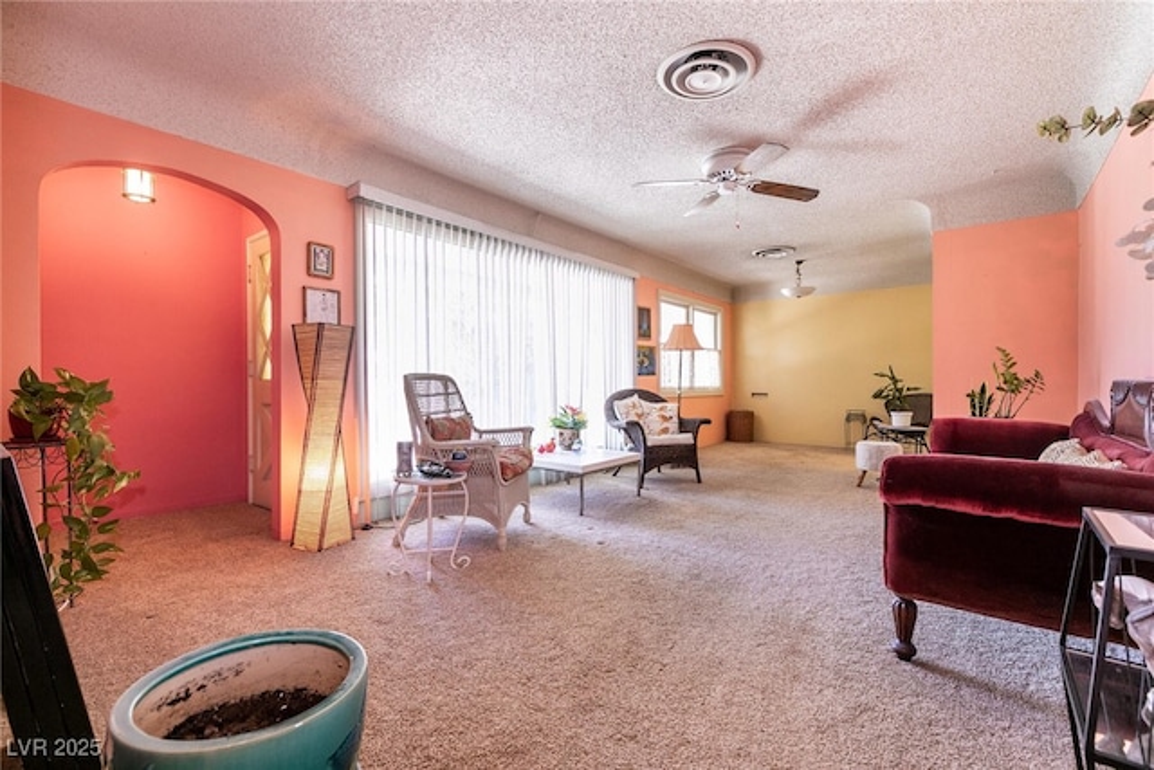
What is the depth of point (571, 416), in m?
4.289
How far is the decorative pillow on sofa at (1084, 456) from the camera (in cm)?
203.7
